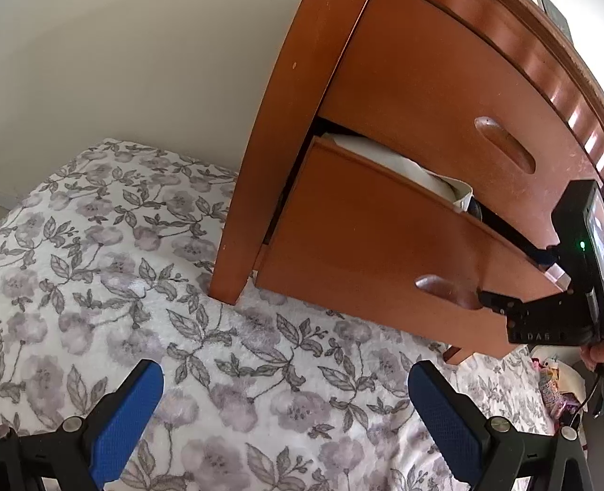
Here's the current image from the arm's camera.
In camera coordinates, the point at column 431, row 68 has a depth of 20.3cm.
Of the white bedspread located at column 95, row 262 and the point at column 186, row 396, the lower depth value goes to the point at column 186, row 396.
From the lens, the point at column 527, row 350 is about 62.9cm away.
